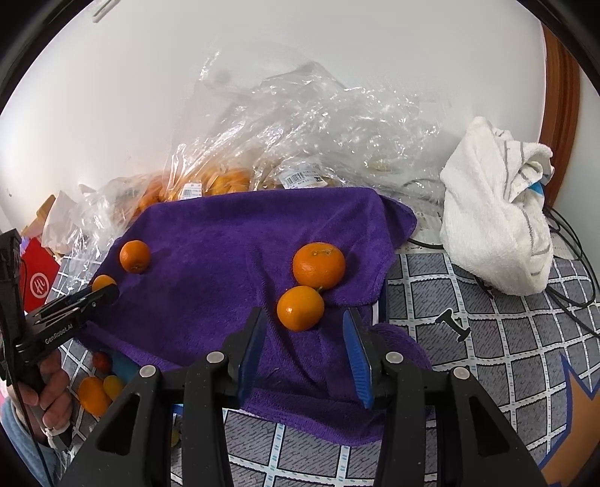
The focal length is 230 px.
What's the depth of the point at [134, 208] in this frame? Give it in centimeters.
31.4 centimeters.
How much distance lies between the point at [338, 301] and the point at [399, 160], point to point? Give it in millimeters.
226 millimeters.
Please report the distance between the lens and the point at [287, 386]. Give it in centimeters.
13.4 centimeters.
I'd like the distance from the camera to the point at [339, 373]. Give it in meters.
0.132 meters.
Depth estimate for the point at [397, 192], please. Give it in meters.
0.272 meters.
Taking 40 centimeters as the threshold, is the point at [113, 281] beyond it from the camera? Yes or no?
No.
